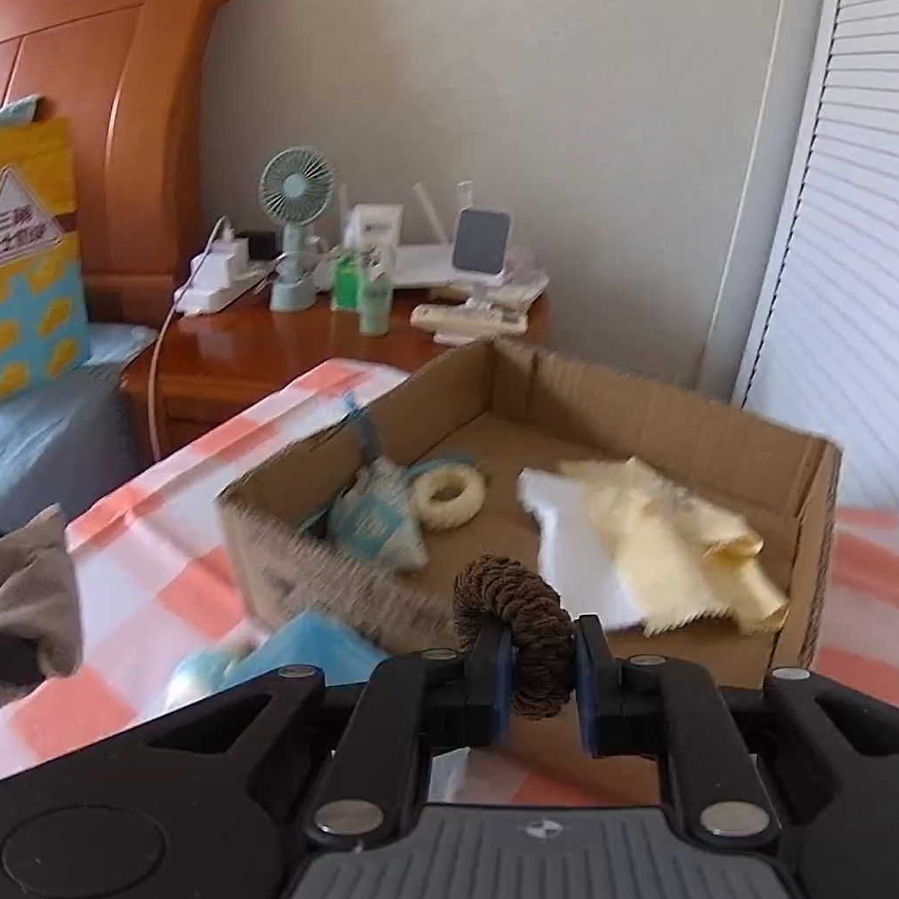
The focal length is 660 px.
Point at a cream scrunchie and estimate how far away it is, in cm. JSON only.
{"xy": [445, 495], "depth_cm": 37.8}
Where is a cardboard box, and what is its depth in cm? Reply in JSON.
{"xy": [519, 408], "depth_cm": 46.9}
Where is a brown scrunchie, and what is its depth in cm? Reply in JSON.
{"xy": [495, 586], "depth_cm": 13.5}
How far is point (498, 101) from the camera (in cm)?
83.3
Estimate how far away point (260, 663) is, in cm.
22.5
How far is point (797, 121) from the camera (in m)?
0.807
